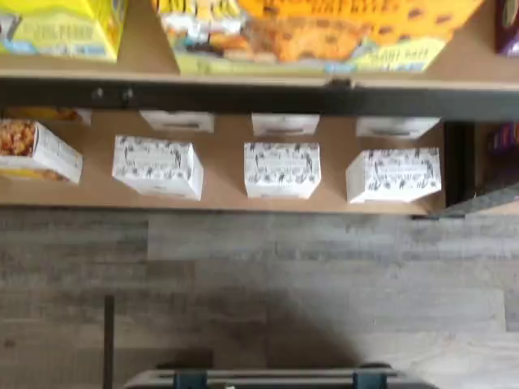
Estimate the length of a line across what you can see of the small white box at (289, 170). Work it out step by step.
Actual span ≈ 12.2 cm
Edge pixels: (244, 170), (320, 170)
Apparent span = 320 − 244 = 76 px
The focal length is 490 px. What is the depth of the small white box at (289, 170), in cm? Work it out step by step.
Depth = focal length × actual span ÷ apparent span = 490 × 12.2 ÷ 76 = 78.7 cm
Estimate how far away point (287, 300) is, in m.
1.002
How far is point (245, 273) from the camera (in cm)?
101.1
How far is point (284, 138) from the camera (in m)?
0.979
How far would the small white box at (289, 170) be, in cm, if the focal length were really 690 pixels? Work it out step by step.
Depth = focal length × actual span ÷ apparent span = 690 × 12.2 ÷ 76 = 110.8 cm
